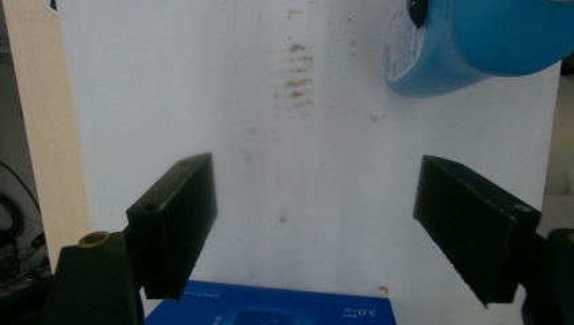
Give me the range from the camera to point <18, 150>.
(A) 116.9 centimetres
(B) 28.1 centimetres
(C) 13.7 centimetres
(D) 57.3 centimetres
(A)
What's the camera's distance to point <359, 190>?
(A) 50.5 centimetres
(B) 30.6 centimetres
(B)
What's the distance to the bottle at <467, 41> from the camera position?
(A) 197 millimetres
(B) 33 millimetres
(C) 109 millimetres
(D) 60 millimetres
(C)
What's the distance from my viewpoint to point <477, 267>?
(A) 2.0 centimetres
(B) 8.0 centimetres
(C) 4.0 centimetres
(B)
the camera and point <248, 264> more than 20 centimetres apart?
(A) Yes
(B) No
(A)
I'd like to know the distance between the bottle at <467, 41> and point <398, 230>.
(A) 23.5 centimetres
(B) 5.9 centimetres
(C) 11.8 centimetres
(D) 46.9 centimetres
(A)
